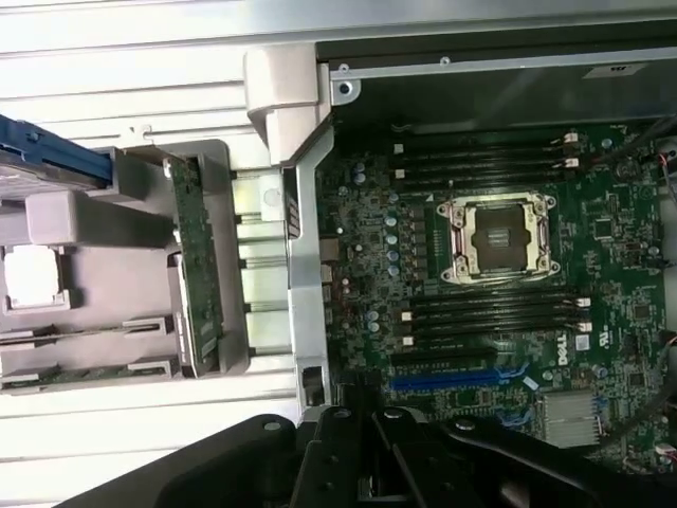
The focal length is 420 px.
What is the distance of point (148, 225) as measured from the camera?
332 millimetres

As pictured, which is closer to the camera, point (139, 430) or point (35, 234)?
point (35, 234)

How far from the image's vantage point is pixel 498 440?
96mm

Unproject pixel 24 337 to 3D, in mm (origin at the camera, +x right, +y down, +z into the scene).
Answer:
(-257, 64, 339)

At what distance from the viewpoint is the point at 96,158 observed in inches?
12.11

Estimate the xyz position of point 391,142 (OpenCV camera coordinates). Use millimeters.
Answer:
(46, -98, 351)

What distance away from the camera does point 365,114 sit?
0.947 feet

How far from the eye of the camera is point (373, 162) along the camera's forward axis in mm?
353

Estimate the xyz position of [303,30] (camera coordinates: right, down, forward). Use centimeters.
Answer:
(-3.0, -20.3, 36.6)

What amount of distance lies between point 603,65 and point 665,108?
18.3 centimetres

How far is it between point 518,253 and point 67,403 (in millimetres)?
421

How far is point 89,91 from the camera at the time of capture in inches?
14.54

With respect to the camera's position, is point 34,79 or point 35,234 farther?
point 34,79

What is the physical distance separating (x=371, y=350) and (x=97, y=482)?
276 millimetres

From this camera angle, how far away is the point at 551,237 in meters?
0.36

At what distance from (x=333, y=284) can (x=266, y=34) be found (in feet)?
0.75

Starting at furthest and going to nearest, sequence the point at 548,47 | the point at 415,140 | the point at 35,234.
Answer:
the point at 415,140, the point at 35,234, the point at 548,47

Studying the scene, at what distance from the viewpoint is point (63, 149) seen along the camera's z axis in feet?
0.89

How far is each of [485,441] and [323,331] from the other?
11.7cm

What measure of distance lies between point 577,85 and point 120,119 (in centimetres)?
36.5

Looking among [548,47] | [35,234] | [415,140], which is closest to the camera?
[548,47]

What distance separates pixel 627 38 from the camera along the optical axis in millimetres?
205

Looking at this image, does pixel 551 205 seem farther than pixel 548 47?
Yes
